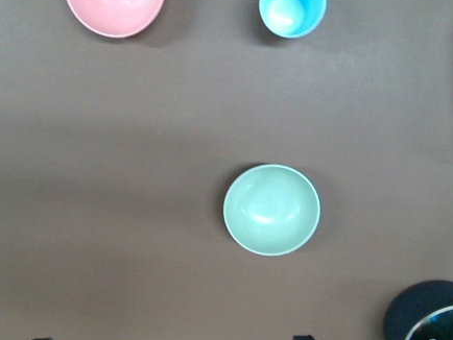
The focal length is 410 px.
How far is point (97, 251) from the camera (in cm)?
67.5
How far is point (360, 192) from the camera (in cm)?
60.3
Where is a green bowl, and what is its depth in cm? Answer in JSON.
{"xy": [272, 202], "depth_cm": 61.9}
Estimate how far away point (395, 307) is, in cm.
63.1
